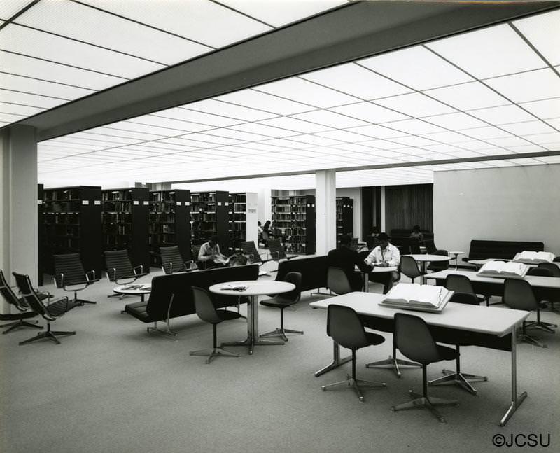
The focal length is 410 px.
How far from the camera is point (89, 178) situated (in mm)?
16812

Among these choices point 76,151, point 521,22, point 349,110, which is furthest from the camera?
point 76,151

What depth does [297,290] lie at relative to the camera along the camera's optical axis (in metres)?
5.78

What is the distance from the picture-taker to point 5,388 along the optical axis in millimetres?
3947

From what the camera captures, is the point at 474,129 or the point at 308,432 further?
the point at 474,129

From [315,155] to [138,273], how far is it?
5.12 meters

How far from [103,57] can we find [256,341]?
3.61 m

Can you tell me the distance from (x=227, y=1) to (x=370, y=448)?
3.23 metres

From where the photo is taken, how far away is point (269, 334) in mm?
5613

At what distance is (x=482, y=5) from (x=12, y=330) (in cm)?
684

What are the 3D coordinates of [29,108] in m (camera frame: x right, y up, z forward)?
(-3.28, 1.54, 5.39)

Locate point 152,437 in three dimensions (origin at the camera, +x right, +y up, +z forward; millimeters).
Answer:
(-942, -1553, 3035)

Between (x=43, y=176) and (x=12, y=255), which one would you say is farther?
(x=43, y=176)

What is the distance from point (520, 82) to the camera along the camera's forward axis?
13.9ft

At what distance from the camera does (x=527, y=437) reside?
9.89ft

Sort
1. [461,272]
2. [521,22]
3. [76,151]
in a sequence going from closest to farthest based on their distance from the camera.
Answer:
[521,22] → [461,272] → [76,151]

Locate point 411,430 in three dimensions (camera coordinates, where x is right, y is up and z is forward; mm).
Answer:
(994, -1548, 3119)

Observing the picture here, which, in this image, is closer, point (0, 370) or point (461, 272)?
point (0, 370)

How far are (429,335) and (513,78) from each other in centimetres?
278

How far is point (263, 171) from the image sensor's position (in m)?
13.1

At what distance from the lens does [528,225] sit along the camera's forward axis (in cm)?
1139

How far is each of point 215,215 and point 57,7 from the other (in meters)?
9.89

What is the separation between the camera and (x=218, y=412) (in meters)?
3.43
